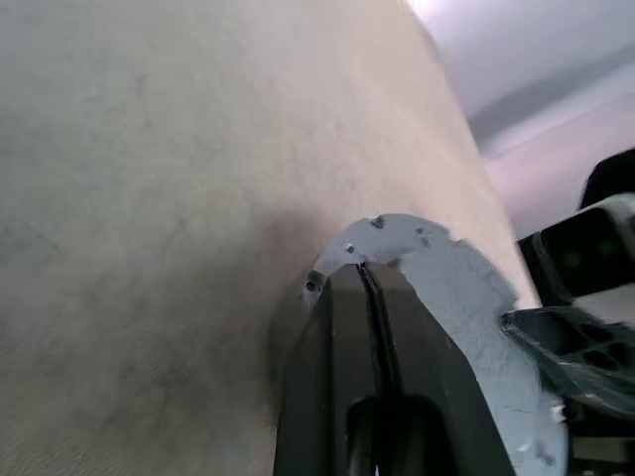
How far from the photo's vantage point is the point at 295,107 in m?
0.217

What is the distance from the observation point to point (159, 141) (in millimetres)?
140

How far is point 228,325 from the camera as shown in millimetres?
125

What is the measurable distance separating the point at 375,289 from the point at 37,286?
0.081m

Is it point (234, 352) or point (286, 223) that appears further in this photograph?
point (286, 223)

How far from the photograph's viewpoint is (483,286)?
0.125m

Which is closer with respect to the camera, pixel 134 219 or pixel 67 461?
pixel 67 461

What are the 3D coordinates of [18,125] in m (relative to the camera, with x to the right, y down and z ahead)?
(-0.082, -0.031, 0.105)

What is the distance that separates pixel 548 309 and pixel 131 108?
156 millimetres

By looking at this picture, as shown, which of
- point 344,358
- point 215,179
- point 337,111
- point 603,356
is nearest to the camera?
point 344,358

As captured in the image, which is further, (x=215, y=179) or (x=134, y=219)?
(x=215, y=179)

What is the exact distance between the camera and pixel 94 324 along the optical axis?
99mm

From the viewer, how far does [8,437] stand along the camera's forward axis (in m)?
0.079

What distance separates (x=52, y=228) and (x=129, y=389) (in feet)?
0.152

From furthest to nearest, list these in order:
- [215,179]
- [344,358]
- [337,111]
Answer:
[337,111]
[215,179]
[344,358]

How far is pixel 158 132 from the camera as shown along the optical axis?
0.141 metres

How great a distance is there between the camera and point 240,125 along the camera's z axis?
17.8cm

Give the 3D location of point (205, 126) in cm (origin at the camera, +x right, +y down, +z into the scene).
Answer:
(-4.7, -4.7, 16.1)

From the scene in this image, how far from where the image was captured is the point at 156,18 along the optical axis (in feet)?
0.544

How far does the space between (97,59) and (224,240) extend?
0.077 meters

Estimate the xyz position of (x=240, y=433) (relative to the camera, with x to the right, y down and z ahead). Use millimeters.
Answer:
(-22, 55, 110)

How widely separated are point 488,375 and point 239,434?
0.235 ft
